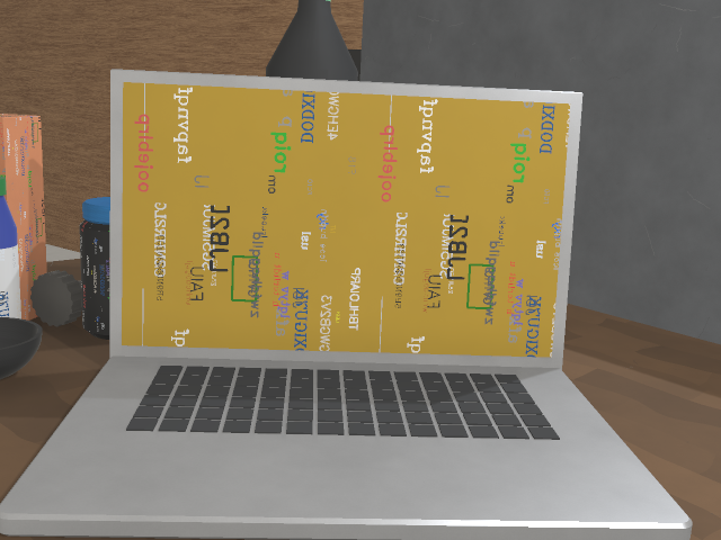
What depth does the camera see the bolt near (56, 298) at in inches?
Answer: 27.3 in
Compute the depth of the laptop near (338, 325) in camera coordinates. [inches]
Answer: 23.9 in
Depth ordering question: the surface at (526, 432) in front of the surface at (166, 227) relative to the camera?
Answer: yes
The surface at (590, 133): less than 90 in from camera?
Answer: yes
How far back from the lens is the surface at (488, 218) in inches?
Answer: 23.7 in
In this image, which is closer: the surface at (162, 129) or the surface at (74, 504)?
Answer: the surface at (74, 504)
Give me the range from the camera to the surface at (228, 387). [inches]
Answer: 21.5 in
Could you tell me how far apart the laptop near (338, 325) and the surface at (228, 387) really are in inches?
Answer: 4.0 in
